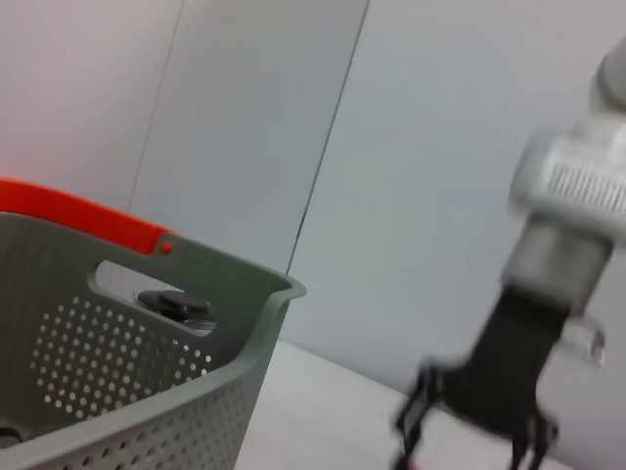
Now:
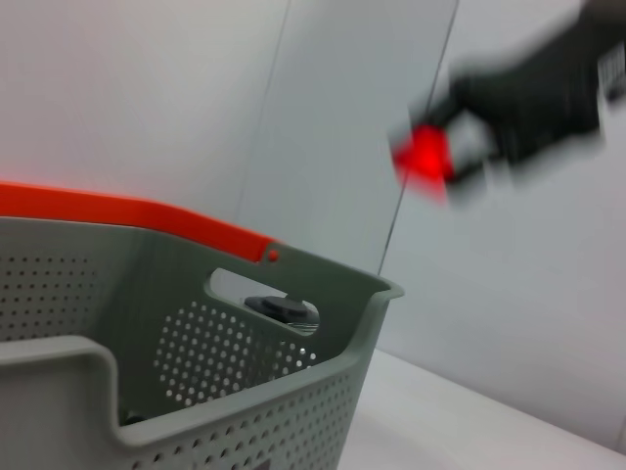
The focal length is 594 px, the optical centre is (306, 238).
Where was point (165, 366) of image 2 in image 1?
[43, 369]
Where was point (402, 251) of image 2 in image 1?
[313, 240]
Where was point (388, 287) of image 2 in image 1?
[289, 285]
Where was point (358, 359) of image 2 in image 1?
[252, 365]
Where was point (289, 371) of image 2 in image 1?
[181, 376]
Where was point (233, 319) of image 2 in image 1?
[120, 318]
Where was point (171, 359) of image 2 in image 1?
[50, 362]
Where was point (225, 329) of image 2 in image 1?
[111, 328]
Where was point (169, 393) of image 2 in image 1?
[48, 398]
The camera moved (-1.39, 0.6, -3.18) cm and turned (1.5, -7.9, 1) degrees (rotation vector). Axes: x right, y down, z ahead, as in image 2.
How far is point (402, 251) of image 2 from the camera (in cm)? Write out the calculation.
Match in image 1: (313, 240)
Lens distortion: small
Without the rotation = (313, 240) rotated by (-1.5, 7.9, -1) degrees = (396, 255)
Shift in x = 396 − 402 = -6 px, too small to triangulate
Depth by eye ≈ 93.5 cm
